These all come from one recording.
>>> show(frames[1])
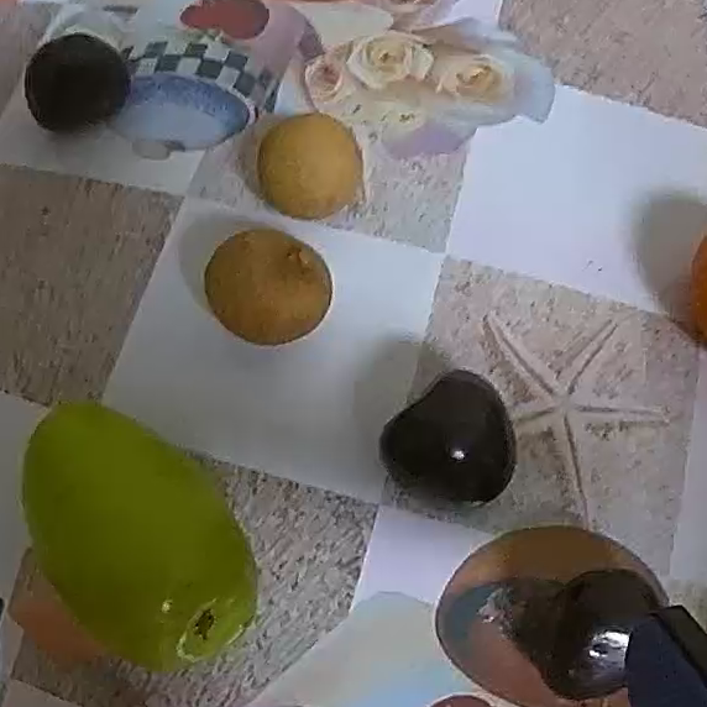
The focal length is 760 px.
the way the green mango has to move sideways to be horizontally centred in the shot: right.
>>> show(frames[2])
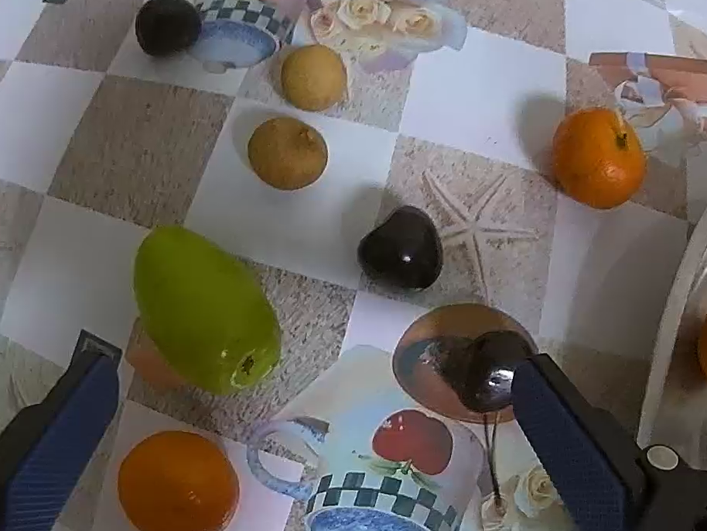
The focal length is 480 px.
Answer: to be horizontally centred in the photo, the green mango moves right.
